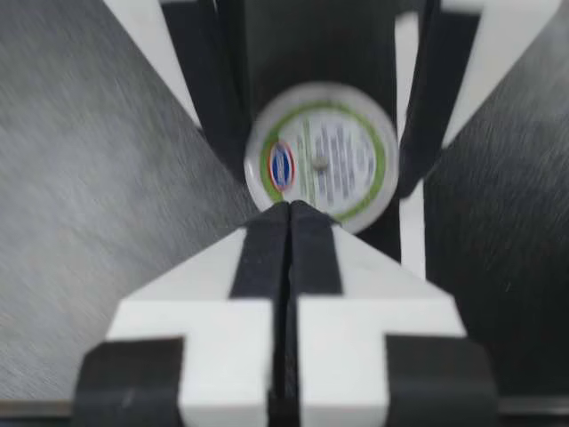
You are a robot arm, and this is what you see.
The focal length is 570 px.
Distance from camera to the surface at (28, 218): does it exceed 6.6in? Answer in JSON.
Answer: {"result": true}
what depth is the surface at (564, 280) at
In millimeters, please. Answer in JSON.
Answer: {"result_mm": 210}
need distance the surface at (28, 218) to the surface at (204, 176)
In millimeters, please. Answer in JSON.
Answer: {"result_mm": 74}
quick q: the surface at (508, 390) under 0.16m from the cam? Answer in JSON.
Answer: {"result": false}
